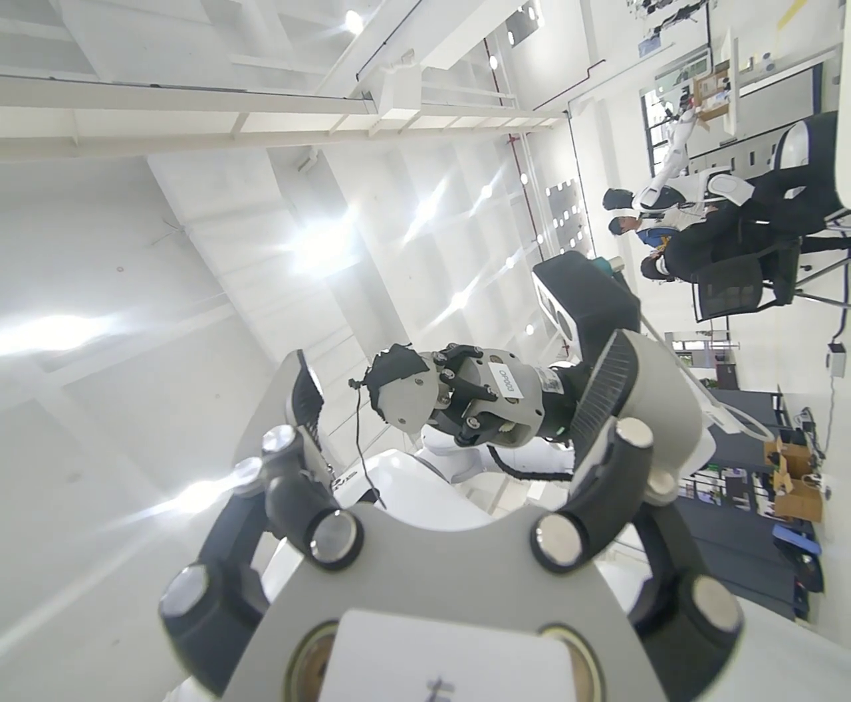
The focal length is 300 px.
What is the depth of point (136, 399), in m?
3.696
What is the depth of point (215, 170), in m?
4.129
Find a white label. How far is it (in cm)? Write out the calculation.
Position in the image: (382, 657)
Edge pixels: (332, 655), (569, 655)
Apparent size = 569 - 332 = 237 px
Real size ≈ 3.5 cm
Depth = focal length × real size / apparent size = 300 × 3.5 / 237 = 4.4 cm
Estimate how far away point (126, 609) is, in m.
3.349
